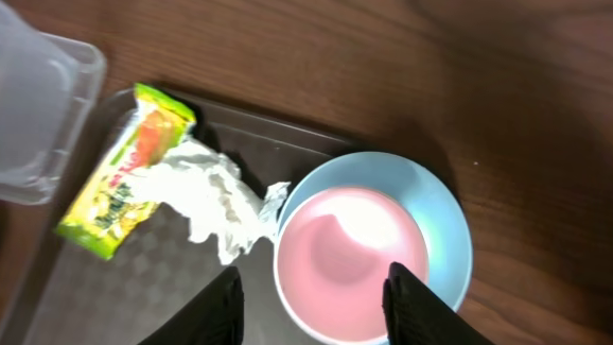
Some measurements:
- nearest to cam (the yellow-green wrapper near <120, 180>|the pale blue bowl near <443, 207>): The pale blue bowl
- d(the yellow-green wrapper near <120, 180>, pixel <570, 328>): 345 mm
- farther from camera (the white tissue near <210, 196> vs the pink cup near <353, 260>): The white tissue
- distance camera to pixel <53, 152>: 278 mm
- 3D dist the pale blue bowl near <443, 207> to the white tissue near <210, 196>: 156 mm
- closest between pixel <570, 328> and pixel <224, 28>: Pixel <570, 328>
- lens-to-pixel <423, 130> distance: 274 mm
